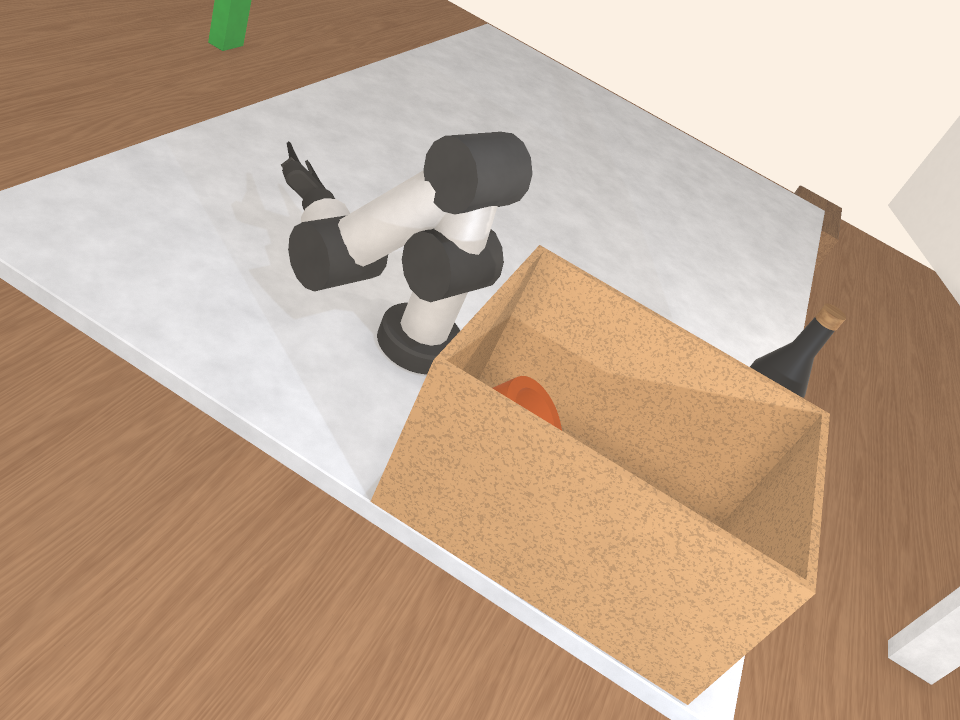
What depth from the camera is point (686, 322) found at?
1.429 m

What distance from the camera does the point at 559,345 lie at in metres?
1.027

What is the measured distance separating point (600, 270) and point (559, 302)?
0.483 m

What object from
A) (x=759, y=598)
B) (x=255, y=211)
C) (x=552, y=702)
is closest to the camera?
(x=759, y=598)

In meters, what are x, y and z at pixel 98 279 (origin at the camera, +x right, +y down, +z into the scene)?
(-0.469, -0.099, 0.973)

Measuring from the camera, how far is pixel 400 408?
1000 millimetres

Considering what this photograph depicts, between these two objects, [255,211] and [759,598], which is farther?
[255,211]

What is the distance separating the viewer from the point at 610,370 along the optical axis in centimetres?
101.5

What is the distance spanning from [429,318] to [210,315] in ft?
0.906

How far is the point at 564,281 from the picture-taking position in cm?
97.9

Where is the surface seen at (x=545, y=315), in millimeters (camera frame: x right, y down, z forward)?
(84, -57, 1014)

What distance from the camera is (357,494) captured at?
0.879m

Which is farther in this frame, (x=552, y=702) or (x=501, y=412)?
(x=552, y=702)

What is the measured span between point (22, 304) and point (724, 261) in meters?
1.772

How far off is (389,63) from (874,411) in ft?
8.438

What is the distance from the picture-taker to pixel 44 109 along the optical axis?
275.6 centimetres

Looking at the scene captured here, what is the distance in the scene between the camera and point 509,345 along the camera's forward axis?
1.058 m

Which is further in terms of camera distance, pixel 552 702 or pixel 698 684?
pixel 552 702

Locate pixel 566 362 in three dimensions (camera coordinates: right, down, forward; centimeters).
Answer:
(11.3, 0.3, 103.5)

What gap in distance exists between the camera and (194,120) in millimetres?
3060

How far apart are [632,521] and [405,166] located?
937 mm

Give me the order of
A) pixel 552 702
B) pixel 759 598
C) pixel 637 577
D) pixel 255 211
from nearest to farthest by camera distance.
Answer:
pixel 759 598
pixel 637 577
pixel 255 211
pixel 552 702

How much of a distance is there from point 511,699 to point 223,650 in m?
0.635
